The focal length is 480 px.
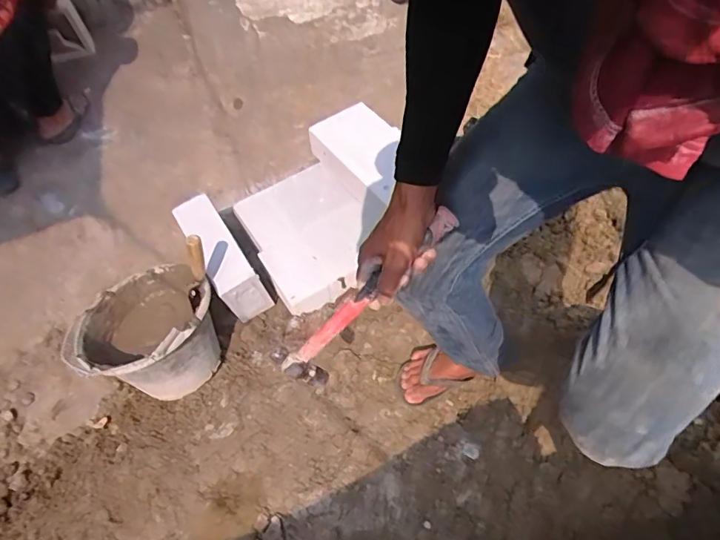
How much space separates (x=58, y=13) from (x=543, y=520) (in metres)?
1.65

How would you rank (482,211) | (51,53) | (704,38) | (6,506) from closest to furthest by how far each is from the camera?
(704,38)
(482,211)
(6,506)
(51,53)

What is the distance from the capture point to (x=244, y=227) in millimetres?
1241

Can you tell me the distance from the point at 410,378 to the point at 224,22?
48.55 inches

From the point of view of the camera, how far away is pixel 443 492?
0.85 metres

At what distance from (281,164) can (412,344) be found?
698 millimetres

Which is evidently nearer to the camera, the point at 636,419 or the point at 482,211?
the point at 636,419

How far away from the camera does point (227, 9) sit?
1.49m

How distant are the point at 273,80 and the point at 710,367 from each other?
4.561ft

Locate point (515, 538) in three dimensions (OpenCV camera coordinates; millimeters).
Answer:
(260, 449, 805)

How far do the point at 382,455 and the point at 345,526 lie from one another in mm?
135

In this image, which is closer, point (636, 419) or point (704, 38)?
point (704, 38)

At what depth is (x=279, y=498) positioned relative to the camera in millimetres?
845

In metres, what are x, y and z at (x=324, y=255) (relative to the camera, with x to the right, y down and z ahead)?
(-0.090, -0.036, 1.199)

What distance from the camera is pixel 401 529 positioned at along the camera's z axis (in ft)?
2.69

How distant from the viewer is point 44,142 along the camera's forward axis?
4.020 feet

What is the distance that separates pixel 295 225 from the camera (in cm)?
125.0

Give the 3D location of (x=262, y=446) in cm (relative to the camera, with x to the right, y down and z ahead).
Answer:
(-18.5, 33.5, 91.0)

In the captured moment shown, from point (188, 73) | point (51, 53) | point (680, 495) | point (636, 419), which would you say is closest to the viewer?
point (636, 419)

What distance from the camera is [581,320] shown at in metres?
1.06

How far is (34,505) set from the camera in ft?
3.00

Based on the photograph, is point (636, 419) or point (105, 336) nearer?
point (636, 419)

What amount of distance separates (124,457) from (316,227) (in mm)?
667
